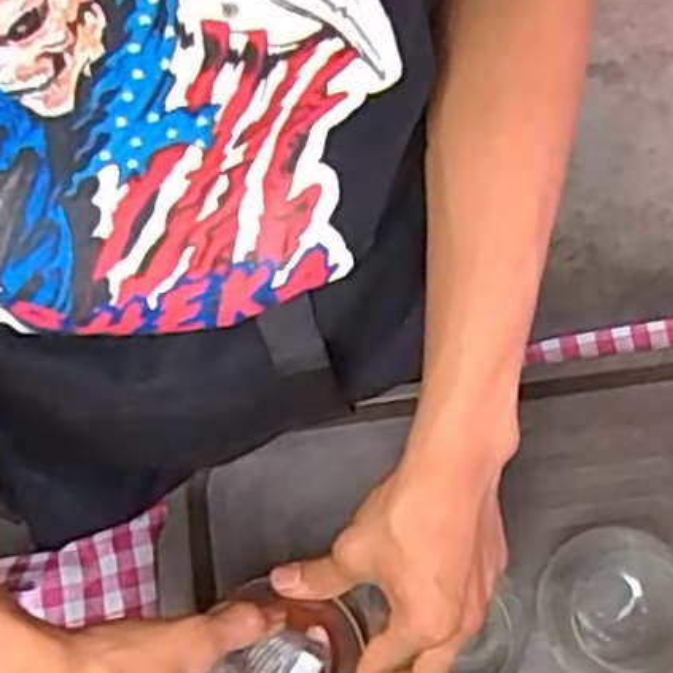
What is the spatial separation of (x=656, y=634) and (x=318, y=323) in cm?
31.0

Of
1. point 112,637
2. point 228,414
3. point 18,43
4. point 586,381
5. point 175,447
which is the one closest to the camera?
point 18,43

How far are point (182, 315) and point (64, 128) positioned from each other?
9.2cm

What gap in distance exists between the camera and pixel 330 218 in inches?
16.87

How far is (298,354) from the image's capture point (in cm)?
47.5

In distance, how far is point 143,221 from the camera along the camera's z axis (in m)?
0.423

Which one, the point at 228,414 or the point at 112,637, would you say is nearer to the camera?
the point at 112,637

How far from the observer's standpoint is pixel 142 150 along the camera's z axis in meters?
0.402

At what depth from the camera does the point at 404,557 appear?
464 mm

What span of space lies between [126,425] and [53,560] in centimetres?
16.7

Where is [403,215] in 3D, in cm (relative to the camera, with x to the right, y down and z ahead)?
(3.1, -5.4, 46.0)

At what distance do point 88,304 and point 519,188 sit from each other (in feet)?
0.609

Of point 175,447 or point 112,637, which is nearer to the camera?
point 112,637

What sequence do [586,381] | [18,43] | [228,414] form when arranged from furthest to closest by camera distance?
[586,381], [228,414], [18,43]

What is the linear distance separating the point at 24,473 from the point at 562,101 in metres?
0.419

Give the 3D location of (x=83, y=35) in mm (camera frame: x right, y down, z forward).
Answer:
(-82, -99, 353)

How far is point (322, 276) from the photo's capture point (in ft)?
1.438

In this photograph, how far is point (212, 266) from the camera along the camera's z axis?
0.436m

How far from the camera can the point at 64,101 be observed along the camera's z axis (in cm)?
37.6

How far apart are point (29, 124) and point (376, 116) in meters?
0.130

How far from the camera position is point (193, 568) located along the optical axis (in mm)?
641

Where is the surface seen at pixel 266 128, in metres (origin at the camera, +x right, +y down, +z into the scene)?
(-0.026, -0.081, 0.407)

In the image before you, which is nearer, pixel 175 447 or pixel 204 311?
pixel 204 311
